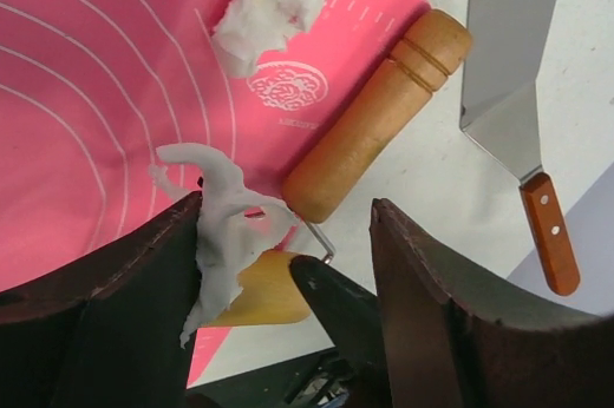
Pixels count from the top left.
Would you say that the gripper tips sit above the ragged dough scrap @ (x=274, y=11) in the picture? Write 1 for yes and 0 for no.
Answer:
0.
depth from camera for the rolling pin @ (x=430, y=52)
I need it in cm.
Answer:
Looks like 22.4 cm.
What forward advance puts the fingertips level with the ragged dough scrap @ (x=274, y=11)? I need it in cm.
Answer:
About 6.7 cm, forward only.
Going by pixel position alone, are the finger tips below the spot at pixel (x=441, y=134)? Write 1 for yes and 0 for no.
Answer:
1.
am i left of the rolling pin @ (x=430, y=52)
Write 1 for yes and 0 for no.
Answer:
1
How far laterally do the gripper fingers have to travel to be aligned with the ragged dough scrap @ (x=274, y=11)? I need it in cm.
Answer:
For the ragged dough scrap @ (x=274, y=11): 0.7 cm left.
